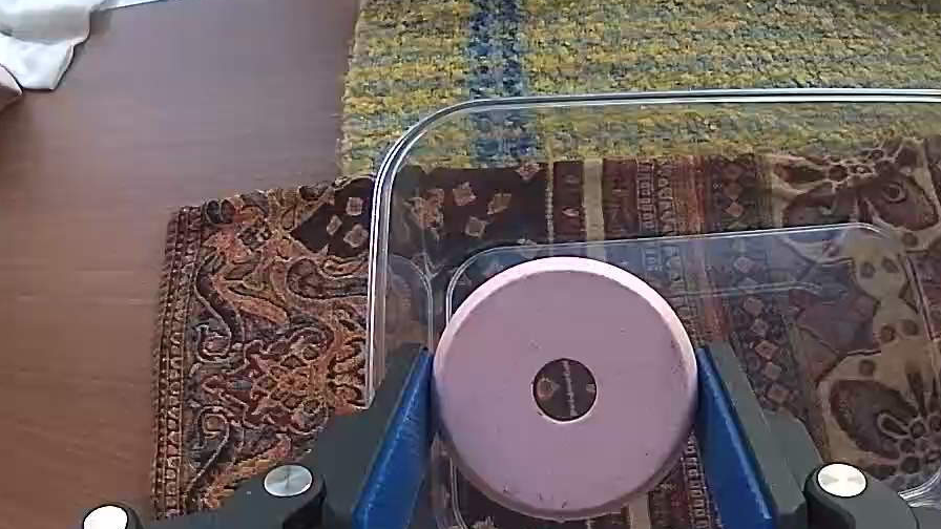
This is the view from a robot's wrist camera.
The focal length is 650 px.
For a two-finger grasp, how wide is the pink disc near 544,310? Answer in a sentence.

It's about 4.3 centimeters across.

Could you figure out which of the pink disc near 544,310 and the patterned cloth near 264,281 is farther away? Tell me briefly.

Probably the patterned cloth.

